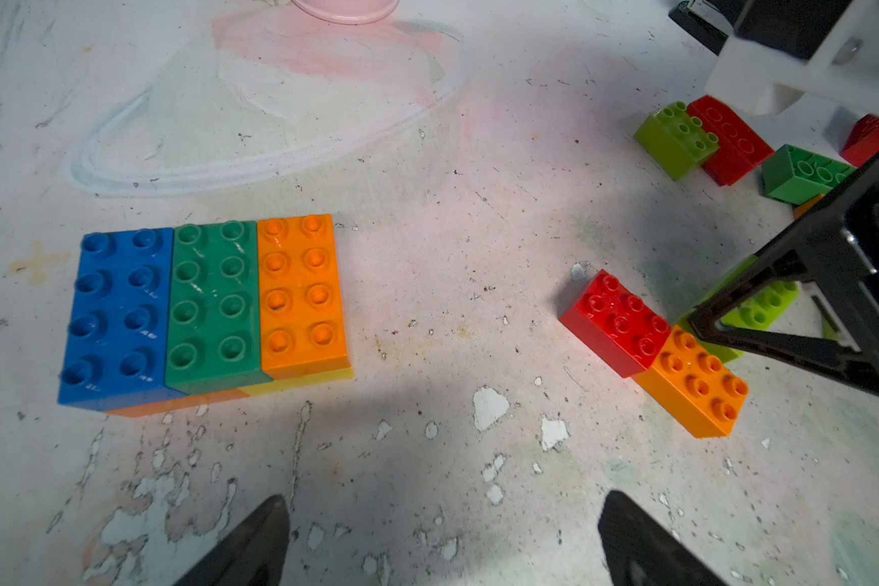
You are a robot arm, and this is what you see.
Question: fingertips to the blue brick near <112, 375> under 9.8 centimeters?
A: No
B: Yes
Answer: A

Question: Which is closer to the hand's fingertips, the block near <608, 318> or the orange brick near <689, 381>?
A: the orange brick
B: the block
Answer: B

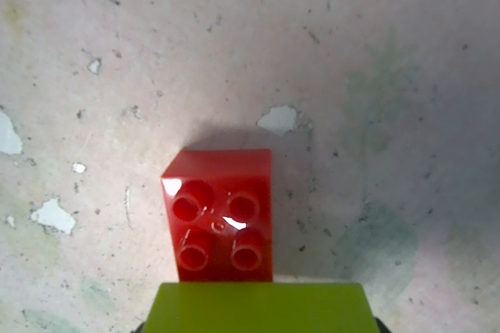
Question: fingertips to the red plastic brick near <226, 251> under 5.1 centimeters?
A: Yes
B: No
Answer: A

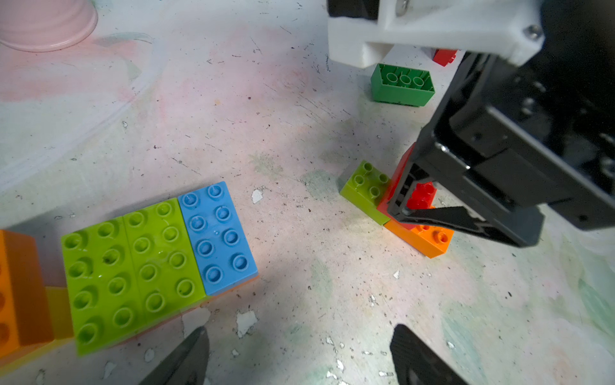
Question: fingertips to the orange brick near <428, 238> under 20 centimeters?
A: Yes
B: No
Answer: A

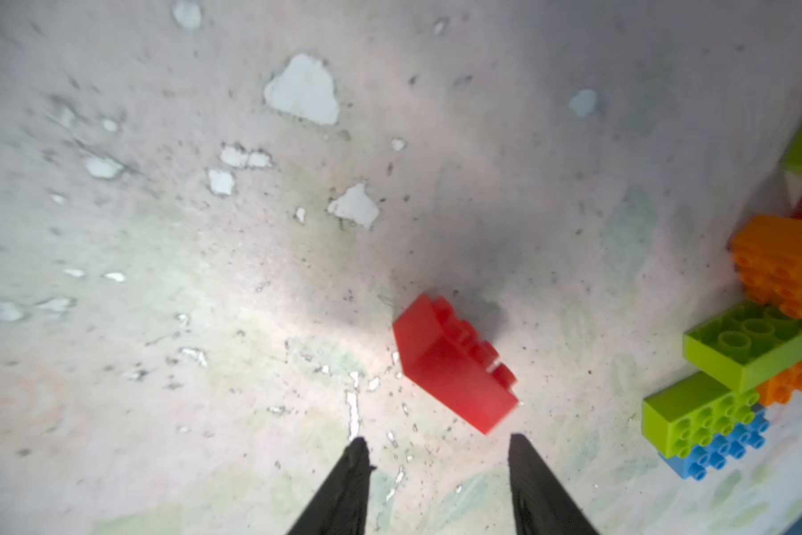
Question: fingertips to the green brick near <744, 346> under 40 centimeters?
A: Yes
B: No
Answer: A

